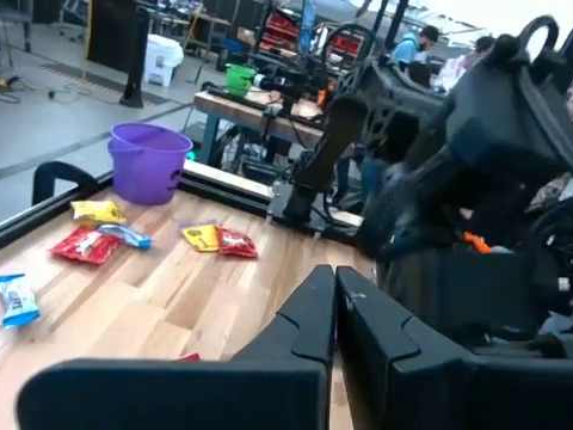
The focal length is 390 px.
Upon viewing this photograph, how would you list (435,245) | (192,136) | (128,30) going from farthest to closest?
1. (128,30)
2. (192,136)
3. (435,245)

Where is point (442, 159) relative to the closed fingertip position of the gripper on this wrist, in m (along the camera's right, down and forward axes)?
(0.068, -0.049, 0.092)

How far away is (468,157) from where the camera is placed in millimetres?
181

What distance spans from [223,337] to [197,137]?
6.192 ft

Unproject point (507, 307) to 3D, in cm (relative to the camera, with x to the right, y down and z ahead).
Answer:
(11.1, 4.6, 18.7)

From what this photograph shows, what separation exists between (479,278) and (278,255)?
533 mm

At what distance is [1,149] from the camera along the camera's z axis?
2.612 meters

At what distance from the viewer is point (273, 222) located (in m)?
0.820

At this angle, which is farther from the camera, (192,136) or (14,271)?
(192,136)

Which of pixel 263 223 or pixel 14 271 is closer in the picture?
pixel 14 271

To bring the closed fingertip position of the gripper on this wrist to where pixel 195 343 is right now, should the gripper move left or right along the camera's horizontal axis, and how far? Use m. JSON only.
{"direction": "left", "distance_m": 0.124}

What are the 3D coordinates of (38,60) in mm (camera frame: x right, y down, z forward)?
(-2888, -1805, 4608)

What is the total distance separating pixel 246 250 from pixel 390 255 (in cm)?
47.7

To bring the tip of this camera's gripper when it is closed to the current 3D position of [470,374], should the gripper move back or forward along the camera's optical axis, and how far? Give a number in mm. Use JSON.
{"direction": "back", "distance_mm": 71}

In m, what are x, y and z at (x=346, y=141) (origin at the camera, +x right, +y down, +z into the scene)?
(0.096, -0.116, 0.609)

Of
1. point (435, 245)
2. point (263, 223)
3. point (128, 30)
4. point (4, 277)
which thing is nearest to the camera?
point (435, 245)

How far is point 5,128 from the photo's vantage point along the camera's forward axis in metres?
2.912

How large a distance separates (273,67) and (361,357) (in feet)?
5.651

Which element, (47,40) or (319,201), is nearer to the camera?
(319,201)

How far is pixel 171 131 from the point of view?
2.605ft

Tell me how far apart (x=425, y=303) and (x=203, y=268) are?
0.462 meters

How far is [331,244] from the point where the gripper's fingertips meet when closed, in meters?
0.707

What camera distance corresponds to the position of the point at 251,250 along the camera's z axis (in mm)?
688

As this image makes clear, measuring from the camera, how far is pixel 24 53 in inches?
180.88

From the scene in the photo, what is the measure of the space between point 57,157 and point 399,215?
304.6 centimetres

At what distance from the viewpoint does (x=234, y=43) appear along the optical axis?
5.328 meters

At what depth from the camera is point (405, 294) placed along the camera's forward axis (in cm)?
20.8
